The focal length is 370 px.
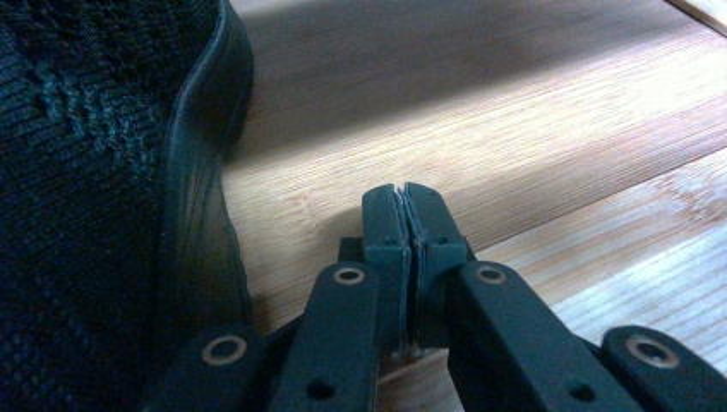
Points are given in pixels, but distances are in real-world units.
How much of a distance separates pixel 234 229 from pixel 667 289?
130 millimetres

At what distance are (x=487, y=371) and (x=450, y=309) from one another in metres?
0.02

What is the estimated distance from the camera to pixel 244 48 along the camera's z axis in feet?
0.51

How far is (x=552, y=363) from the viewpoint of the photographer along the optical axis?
0.164ft

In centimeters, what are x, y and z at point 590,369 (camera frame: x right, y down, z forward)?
(3.0, 2.2, 4.9)

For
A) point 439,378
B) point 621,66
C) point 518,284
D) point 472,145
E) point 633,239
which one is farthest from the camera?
point 621,66

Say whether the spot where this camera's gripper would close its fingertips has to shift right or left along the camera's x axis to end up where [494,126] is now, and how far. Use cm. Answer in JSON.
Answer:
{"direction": "right", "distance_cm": 3.9}

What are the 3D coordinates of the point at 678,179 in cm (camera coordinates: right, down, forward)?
(10.5, -0.9, 12.3)

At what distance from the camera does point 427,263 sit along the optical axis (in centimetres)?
7.6

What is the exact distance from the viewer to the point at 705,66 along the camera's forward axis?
0.15 metres

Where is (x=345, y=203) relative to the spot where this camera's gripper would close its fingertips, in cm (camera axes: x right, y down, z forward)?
(-1.6, -0.8, 0.9)

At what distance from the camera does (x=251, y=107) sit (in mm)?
148

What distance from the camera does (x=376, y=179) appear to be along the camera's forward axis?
0.13 m

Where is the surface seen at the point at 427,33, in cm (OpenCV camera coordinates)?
(2.9, -7.9, 17.0)

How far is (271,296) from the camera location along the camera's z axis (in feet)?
0.35

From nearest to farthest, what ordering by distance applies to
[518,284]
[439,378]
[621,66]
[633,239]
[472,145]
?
[518,284] < [439,378] < [633,239] < [472,145] < [621,66]

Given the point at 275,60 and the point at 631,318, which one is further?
the point at 275,60

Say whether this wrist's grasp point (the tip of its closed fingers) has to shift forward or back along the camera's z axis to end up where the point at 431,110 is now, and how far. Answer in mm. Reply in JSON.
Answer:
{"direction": "forward", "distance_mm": 31}

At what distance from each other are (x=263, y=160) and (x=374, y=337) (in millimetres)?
92

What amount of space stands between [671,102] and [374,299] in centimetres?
15.3

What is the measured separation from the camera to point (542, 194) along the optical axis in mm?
122

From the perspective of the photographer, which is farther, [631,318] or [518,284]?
[631,318]

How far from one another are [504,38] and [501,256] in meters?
0.11

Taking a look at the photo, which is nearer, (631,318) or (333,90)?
(631,318)

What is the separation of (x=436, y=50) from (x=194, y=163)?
0.12 m

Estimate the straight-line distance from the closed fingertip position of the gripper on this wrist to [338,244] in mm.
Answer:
18

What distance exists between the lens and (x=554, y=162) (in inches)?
5.10
